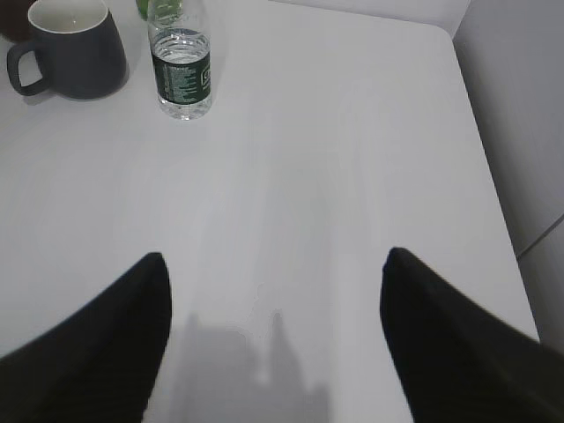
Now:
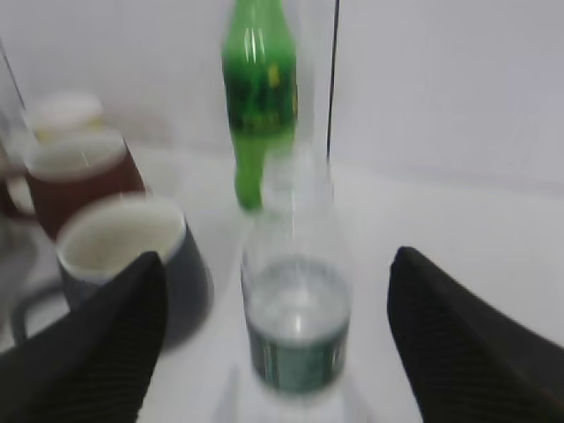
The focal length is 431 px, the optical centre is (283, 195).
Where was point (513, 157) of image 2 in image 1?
[313, 38]
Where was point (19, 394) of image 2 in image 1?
on the gripper
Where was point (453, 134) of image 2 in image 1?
[279, 21]
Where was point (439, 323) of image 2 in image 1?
on the gripper
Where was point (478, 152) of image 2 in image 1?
[294, 34]
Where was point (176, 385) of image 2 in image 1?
[114, 147]
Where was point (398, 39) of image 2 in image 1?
out of view
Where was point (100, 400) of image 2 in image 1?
on the gripper
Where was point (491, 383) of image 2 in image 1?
on the gripper
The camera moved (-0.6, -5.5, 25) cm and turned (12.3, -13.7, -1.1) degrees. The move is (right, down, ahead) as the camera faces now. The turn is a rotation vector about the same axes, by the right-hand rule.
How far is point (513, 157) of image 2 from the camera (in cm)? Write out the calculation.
In image 1: (313, 38)
Lens distortion: small
Corrected for the turn = (313, 38) rotated by (-12.3, 13.7, 1.1) degrees = (418, 134)
Disparity in x = 418 - 513 = -95 px
Pixels from centre = 418 - 283 = 135 px
Depth = (focal length * move right - pixels from centre * move ahead) / disparity = (431 * (-0.6) - 135 * 25) / (-95) = (-258.6 - 3375) / (-95) = -3633.6 / (-95) = 38.2 cm
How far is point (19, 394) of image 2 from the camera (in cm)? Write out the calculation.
In image 1: it moves with the camera, so can't triangulate
Estimated depth: about 6.1 cm
